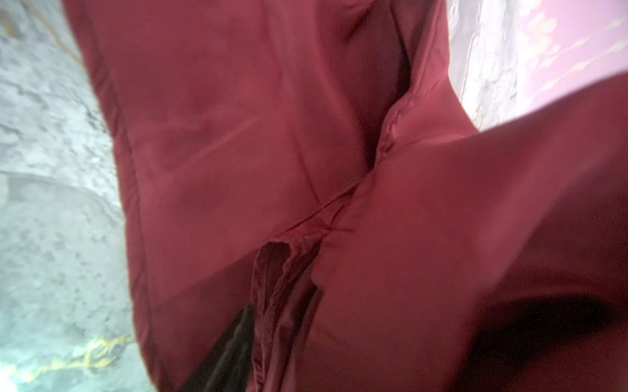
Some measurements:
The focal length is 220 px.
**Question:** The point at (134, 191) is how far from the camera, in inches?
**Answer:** Close to 3.0 in.

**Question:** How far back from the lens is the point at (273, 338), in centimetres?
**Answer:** Estimated at 9.6 cm.

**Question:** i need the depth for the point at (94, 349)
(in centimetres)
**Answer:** Close to 7.6 cm.

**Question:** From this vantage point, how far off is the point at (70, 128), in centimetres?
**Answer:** Close to 6.7 cm.

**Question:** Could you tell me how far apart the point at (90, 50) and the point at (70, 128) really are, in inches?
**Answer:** Roughly 0.9 in.

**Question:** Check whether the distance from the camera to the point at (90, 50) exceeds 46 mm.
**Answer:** Yes

